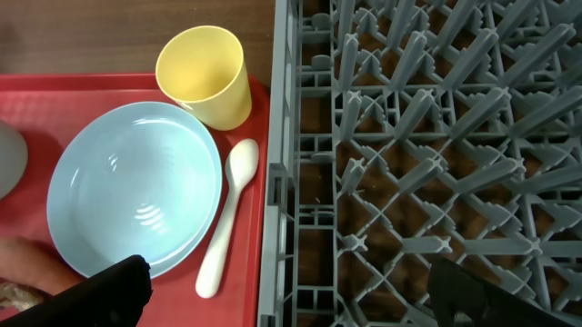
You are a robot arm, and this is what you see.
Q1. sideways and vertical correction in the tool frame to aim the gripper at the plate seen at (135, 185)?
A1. 16 cm to the left, 8 cm down

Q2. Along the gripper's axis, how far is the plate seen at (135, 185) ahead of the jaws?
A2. around 20 cm

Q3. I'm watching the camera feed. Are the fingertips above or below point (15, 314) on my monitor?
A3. above

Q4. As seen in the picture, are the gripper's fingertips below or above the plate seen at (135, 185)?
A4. below

